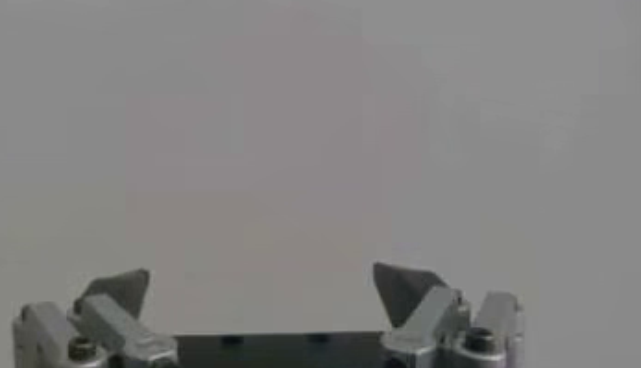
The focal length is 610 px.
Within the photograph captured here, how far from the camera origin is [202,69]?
48.3 cm

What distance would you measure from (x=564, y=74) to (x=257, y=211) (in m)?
0.248

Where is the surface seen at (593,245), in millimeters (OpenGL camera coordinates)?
(182, -40, -436)

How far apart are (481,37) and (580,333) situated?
22.2cm

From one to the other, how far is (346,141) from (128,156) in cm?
17.5

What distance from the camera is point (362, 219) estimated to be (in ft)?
1.508

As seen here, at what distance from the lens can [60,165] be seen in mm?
478

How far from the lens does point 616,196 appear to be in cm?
43.9

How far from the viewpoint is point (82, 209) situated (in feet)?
1.563

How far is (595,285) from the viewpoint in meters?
0.433

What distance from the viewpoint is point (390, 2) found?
483mm

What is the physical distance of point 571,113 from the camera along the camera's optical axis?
453 mm

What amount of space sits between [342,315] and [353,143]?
12.9 cm

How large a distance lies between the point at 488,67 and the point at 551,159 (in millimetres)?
84

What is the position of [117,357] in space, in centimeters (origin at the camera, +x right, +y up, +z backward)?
(-5.4, -4.6, -15.7)

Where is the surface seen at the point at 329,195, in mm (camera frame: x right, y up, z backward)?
(6, -8, -469)

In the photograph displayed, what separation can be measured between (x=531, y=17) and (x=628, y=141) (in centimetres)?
11.5

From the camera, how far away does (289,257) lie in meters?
0.461
